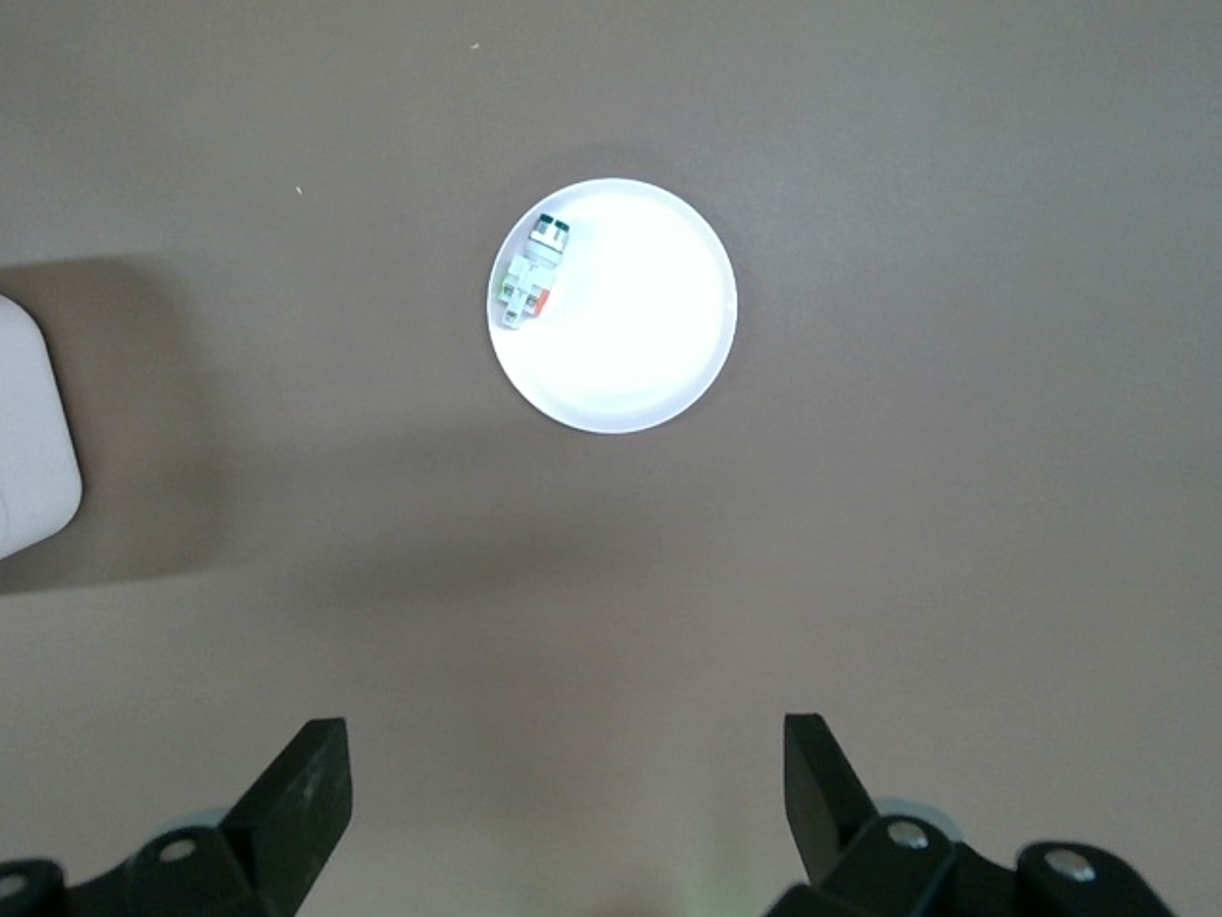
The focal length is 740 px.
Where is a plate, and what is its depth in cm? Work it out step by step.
Location: (631, 342)
Endpoints: (611, 178), (611, 432)
Apparent size = 432 - 178 = 254 px
Real size: about 18.7 cm
Depth = focal length * real size / apparent size = 740 * 18.7 / 254 = 54.5 cm
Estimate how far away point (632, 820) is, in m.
0.648
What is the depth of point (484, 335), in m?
0.568
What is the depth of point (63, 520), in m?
0.581
